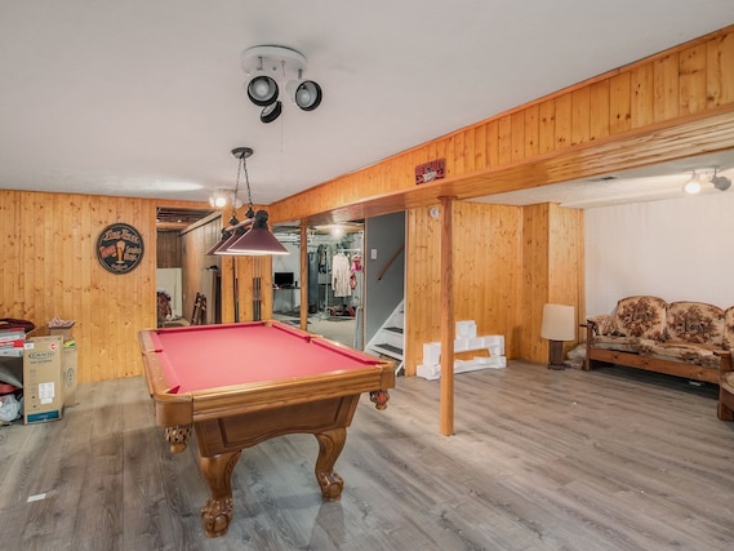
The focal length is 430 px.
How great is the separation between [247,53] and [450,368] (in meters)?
3.09

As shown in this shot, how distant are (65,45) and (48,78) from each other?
47cm

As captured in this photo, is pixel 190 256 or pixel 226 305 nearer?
pixel 226 305

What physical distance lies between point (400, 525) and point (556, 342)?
15.6 feet

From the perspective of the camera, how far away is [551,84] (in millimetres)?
2417

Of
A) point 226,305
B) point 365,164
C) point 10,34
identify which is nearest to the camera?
point 10,34

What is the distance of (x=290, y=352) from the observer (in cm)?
335

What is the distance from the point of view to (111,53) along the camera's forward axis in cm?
203

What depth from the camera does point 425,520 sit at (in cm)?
260

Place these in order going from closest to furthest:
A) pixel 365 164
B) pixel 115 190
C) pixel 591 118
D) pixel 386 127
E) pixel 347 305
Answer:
pixel 591 118 → pixel 386 127 → pixel 365 164 → pixel 115 190 → pixel 347 305

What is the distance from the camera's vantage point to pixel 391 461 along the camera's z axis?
342cm

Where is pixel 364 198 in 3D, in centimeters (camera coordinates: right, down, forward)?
(-2, -79, 447)

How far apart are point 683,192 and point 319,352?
215 inches

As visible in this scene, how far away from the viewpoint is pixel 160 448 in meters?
3.66

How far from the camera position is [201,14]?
171cm

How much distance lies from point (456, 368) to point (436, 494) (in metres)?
3.28

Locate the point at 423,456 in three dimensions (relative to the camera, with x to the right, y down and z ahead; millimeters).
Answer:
(460, 1458, 3507)

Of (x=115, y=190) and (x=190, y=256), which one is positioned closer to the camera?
(x=115, y=190)

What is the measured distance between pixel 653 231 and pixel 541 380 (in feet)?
9.32

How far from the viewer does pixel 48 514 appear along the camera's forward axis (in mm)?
2677

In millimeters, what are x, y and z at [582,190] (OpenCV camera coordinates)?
(2794, -1103, 5607)

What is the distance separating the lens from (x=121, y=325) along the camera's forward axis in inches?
242

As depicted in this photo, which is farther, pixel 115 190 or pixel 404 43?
pixel 115 190
